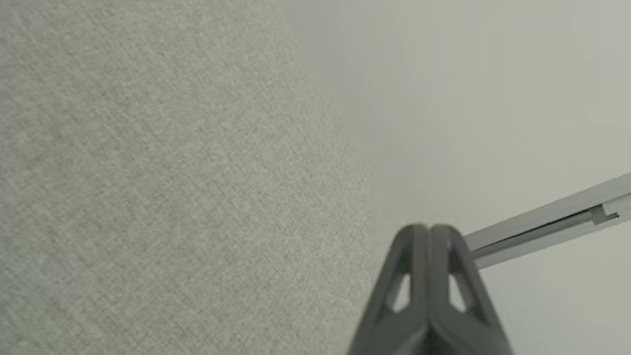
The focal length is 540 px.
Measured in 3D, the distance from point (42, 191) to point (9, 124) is 0.024 m.
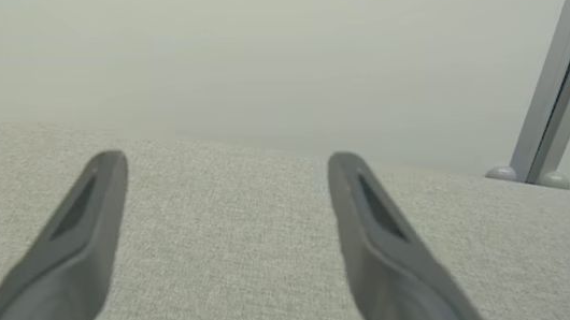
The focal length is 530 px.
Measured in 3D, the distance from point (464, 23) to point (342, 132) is 0.214 m.
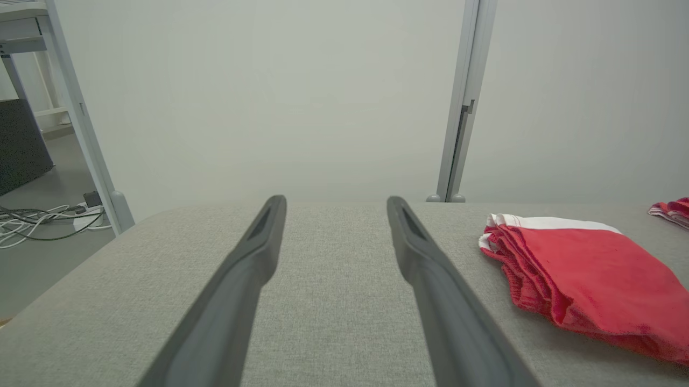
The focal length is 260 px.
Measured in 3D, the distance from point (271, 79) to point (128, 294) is 0.540 m.
